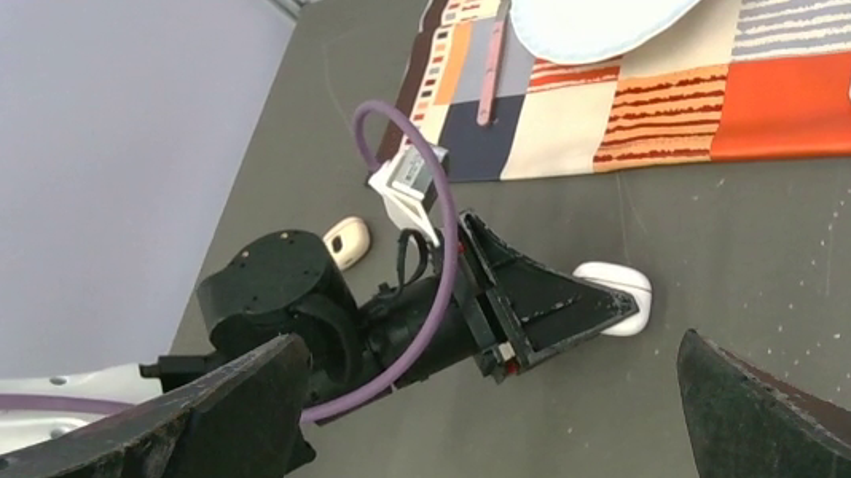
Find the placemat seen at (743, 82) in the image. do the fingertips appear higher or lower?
lower

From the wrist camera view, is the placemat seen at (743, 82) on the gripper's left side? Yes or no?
no

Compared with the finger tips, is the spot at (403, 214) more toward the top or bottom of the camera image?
top

